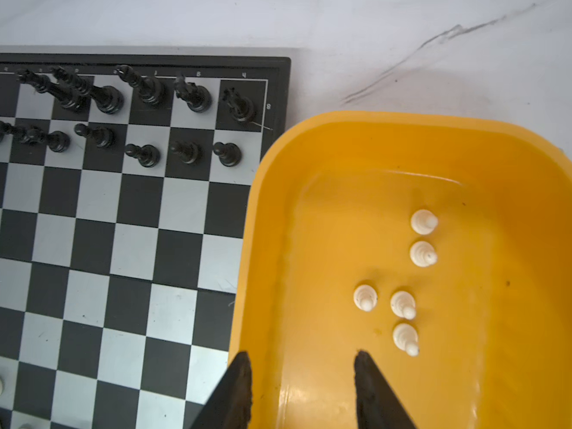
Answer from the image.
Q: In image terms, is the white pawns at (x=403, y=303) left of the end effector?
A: No.
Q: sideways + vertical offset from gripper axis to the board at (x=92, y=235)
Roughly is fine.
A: 155 mm to the left; 33 mm down.
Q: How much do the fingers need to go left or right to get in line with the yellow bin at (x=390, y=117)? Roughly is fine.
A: 48 mm to the right.
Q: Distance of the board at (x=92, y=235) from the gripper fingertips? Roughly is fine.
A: Around 203 mm.
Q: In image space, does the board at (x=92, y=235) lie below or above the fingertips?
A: Above.
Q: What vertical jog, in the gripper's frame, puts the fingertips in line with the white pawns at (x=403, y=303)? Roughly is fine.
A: 50 mm down.
